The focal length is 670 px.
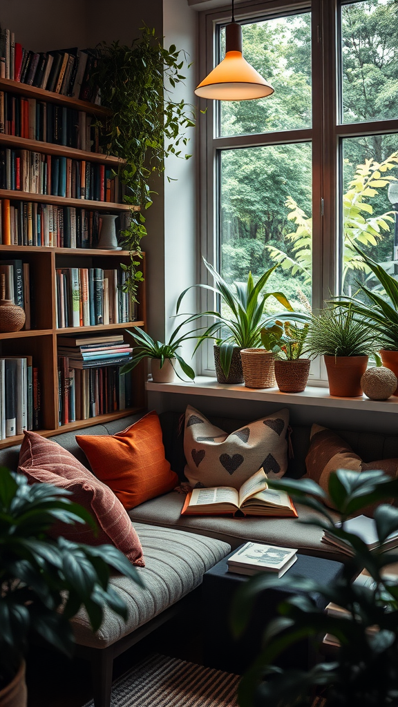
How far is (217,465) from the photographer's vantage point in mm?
2971

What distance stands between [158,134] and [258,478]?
5.51 ft

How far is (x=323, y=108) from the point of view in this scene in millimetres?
3168

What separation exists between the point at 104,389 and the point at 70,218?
32.7 inches

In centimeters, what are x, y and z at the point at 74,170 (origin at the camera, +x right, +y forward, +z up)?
(-57, 305, 83)

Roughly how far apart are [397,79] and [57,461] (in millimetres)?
2227

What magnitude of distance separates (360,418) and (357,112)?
1.41m

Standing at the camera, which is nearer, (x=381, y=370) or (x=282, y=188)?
(x=381, y=370)

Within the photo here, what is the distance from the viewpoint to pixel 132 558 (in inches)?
89.8

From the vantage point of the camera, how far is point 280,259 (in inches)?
133

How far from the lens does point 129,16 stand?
3.36m

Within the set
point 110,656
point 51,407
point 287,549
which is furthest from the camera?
point 51,407

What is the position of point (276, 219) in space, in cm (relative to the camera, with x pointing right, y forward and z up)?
(39, 338, 68)

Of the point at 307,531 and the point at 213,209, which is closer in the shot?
the point at 307,531

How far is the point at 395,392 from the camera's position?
285cm

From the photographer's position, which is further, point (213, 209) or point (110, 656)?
point (213, 209)

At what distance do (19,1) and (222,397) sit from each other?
6.75 ft

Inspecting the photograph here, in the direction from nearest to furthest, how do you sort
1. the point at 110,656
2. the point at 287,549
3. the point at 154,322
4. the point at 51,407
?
1. the point at 110,656
2. the point at 287,549
3. the point at 51,407
4. the point at 154,322

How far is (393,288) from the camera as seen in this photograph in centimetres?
282

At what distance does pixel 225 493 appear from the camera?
286 cm

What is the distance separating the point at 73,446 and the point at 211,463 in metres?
0.61

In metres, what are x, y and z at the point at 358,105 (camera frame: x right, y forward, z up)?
(0.74, 3.11, 1.15)

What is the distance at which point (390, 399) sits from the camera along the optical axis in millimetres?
2812
